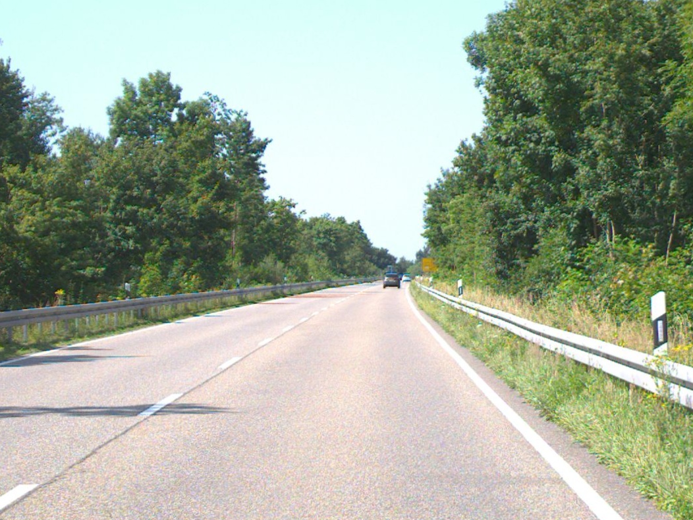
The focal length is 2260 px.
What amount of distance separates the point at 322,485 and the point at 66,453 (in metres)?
3.37

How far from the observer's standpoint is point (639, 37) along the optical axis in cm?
5515

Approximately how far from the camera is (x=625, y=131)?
55815 mm

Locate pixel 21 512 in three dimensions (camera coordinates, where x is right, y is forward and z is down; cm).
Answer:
(-206, 1431, 159)

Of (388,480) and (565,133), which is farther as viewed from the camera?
(565,133)

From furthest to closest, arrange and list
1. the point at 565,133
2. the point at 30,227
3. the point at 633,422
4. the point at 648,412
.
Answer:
the point at 30,227, the point at 565,133, the point at 648,412, the point at 633,422

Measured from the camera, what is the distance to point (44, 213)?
73110mm

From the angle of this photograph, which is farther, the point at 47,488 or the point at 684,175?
the point at 684,175

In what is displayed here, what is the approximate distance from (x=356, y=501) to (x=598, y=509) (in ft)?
5.36

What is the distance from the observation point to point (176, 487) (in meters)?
16.0

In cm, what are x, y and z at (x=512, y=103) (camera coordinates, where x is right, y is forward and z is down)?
(481, 6530, -449)

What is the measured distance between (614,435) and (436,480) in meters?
2.61

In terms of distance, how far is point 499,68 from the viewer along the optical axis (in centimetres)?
7662

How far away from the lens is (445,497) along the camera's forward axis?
50.1ft

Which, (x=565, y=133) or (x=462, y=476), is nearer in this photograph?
(x=462, y=476)

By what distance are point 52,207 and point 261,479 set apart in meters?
58.2

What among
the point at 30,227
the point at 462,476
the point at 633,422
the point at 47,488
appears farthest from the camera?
the point at 30,227

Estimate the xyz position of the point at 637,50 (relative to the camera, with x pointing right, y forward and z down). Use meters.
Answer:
(7.03, 54.36, -5.01)

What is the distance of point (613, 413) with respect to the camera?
19364 millimetres

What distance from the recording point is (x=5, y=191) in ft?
227

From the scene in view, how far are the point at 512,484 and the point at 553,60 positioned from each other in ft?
140

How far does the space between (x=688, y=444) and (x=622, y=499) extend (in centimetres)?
74

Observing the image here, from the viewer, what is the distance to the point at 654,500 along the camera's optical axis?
1502 cm
